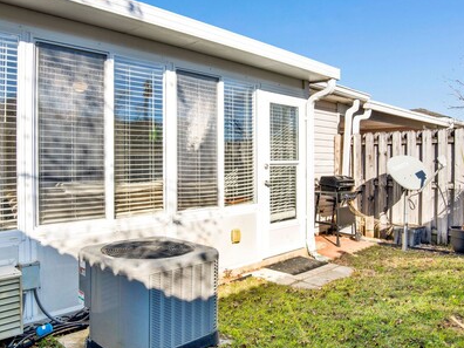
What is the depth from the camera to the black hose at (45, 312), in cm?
326.6
